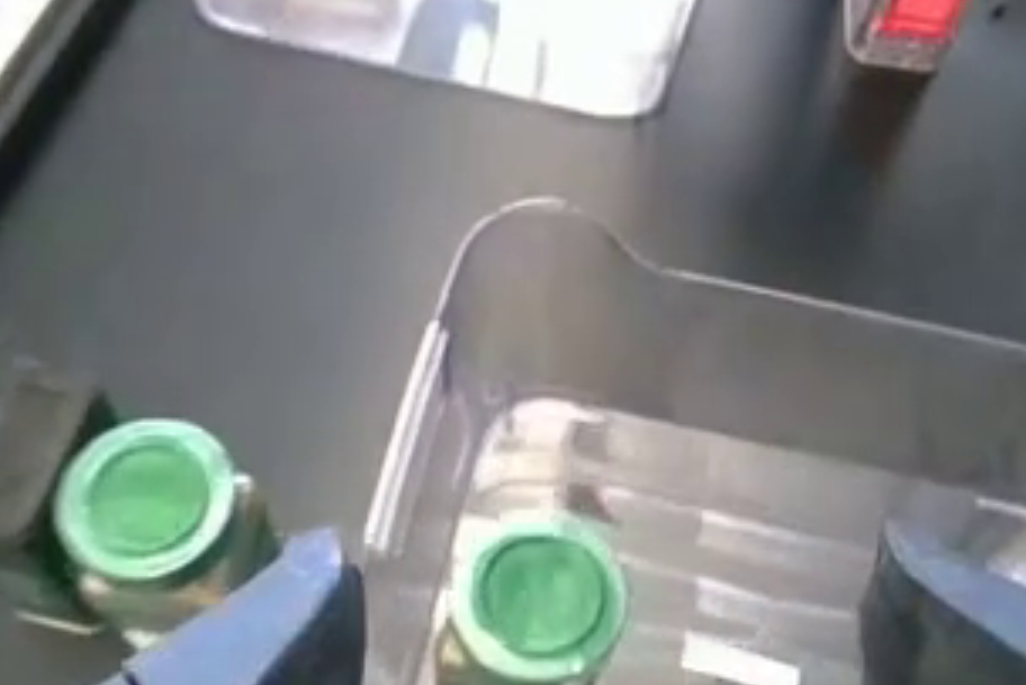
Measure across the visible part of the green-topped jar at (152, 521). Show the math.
Physical size ≈ 4.7 cm
Edges: (74, 570), (235, 471)
Size in pixels = sqrt((235 - 74)^2 + (570 - 471)^2) = 189 px
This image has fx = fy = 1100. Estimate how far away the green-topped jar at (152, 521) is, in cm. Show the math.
Distance = focal length * physical size / size in pixels = 1100 * 4.7 / 189 = 27.4 cm
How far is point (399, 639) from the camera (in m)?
0.371
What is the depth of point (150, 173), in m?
0.472
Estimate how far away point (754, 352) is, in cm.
37.6
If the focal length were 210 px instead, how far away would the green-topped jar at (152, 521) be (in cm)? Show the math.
Distance = focal length * physical size / size in pixels = 210 * 4.7 / 189 = 5.2 cm
